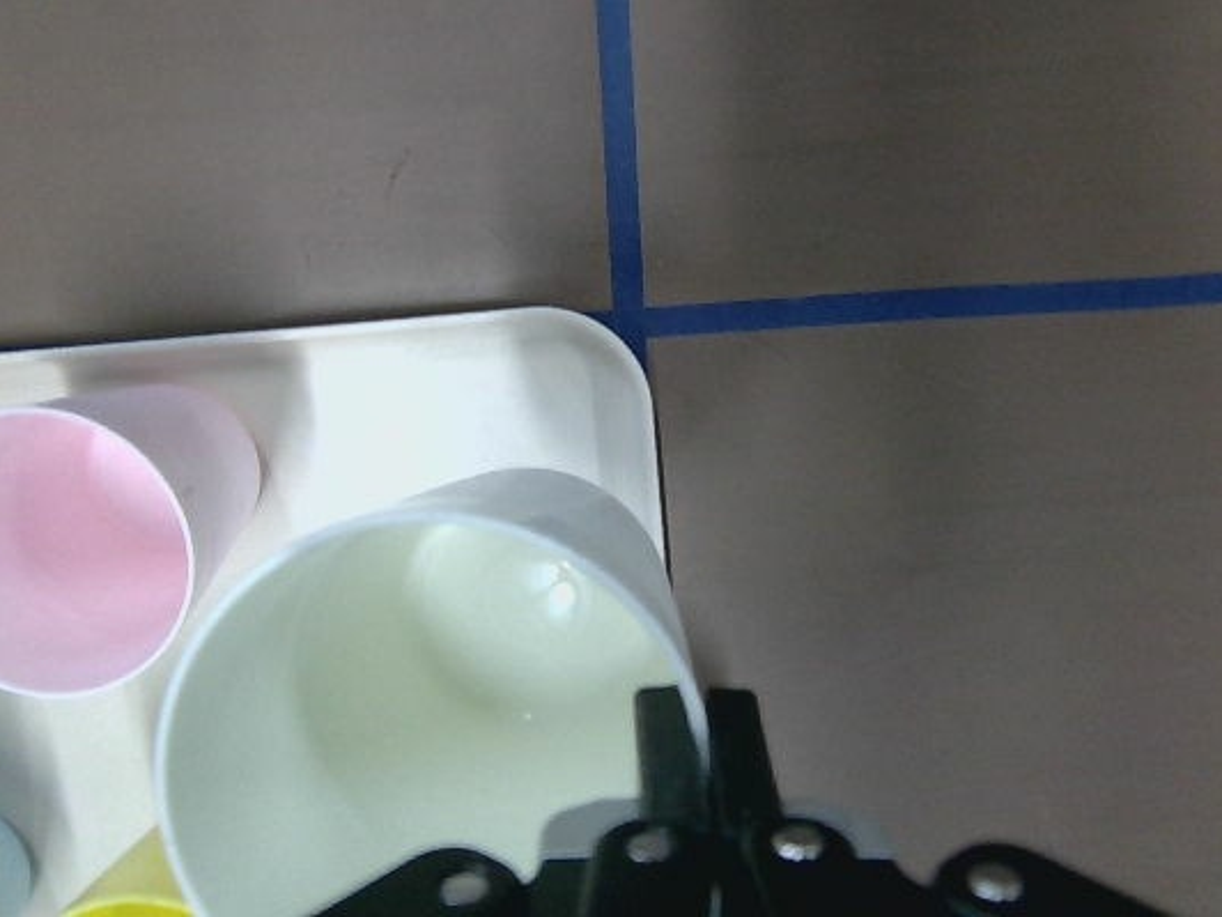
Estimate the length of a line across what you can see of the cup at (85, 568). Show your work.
True size: about 7.5 cm
Edge pixels: (53, 400), (108, 686)
Size in pixels = sqrt((108 - 53)^2 + (686 - 400)^2) = 291 px
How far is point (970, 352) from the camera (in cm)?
34.7
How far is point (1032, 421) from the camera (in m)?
0.352
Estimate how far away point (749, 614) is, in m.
0.363
